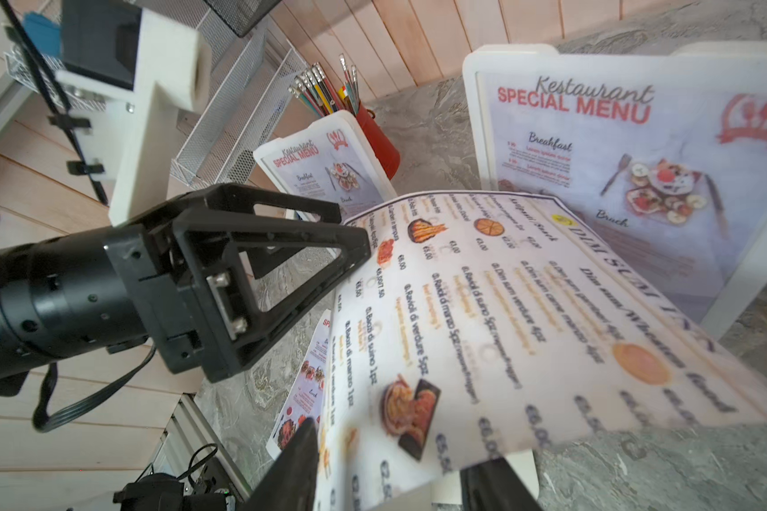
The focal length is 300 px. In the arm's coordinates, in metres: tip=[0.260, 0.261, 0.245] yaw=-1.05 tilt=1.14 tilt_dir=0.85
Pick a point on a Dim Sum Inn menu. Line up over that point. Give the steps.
Dim Sum Inn menu: at (507, 342)
Spot straight below the gripper: (392, 433)
Gap right in the image ≈ 0.036 m
Gap up in the image ≈ 0.025 m
Image right, in the arm's axes = (cos(yaw), sin(yaw)) = (cos(-1.05), sin(-1.05)) = (0.498, -0.867)
Image up, in the arm's axes = (-sin(yaw), cos(yaw)) = (0.867, 0.498)
Move = gap right * image right + gap up * image up = 0.036 * (0.498, -0.867) + 0.025 * (0.867, 0.498) = (0.040, -0.019) m
Goal = tip + move = (0.260, 0.261) + (0.040, -0.019) = (0.300, 0.242) m
Length of the move = sqrt(0.040^2 + (-0.019)^2) = 0.044 m
Lined up before moving (within 0.02 m)? 0.044 >= 0.02, so no
